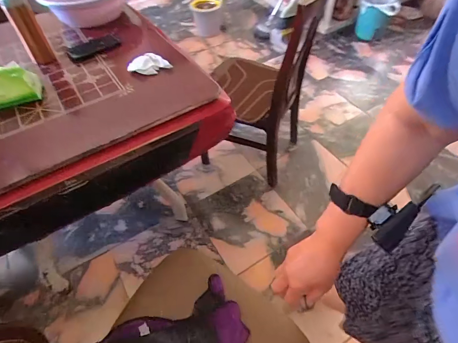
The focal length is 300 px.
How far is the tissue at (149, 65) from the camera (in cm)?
89.4
